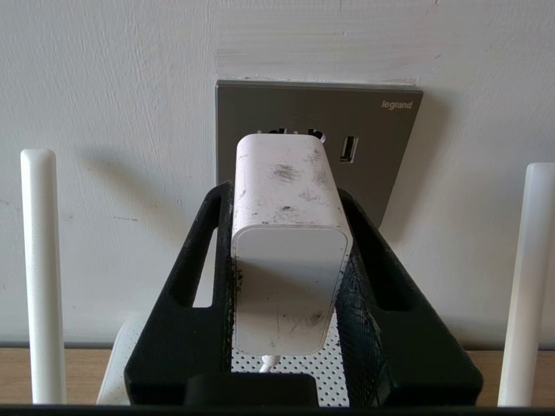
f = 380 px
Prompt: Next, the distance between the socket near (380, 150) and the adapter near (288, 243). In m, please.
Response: 0.094 meters

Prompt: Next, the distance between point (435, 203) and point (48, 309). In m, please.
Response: 0.197 meters

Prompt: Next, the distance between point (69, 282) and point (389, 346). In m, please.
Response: 0.209 meters

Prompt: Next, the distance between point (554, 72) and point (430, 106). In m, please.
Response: 0.053 meters

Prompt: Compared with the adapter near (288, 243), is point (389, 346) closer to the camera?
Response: yes

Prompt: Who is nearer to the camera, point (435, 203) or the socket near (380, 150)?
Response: the socket near (380, 150)

